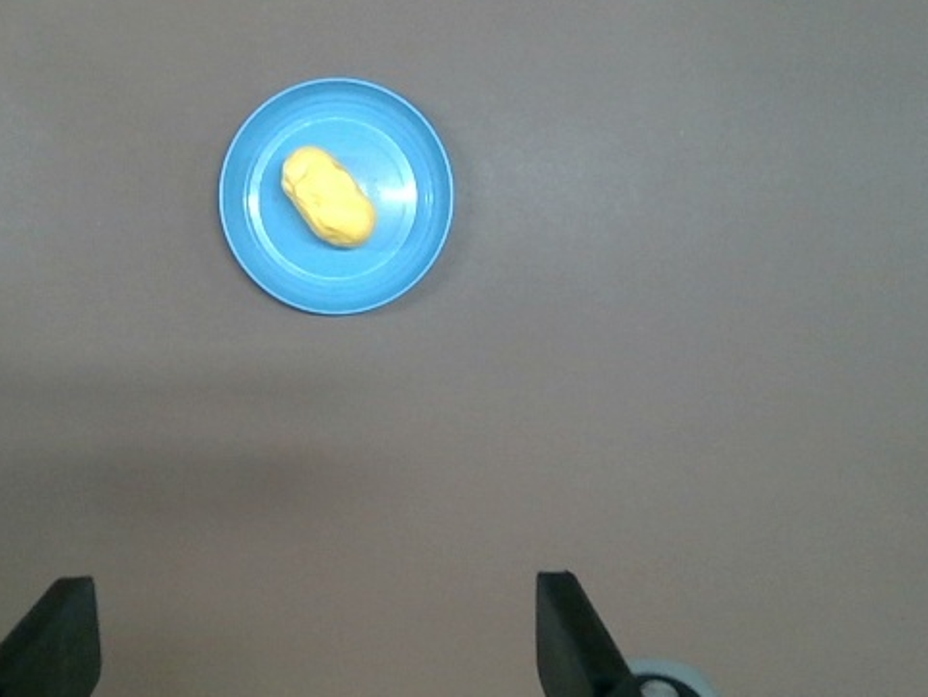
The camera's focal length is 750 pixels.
Would a sticker reading 'bigger of the pair' be misplaced if it went on the yellow potato at x=320, y=187 rather than the plate at x=364, y=124? yes
Two boxes are each made to snugly fit one item, the plate at x=364, y=124 or the yellow potato at x=320, y=187. Which box is made for the yellow potato at x=320, y=187, the bigger box or the smaller box? the smaller box
